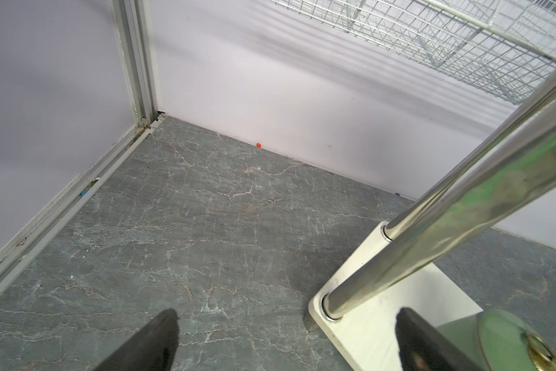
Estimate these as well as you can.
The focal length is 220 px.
how far should the hand go to the side and up or down to be in front of the olive canister located at (511,346)
Report lengths in cm. Leave out the unit. Use signs: + is right and down.
(19.1, 10.0)

In the approach direction, what's the distance between the fingertips and the olive canister located at (511,346) (cm)? Leave out the unit.
4.8

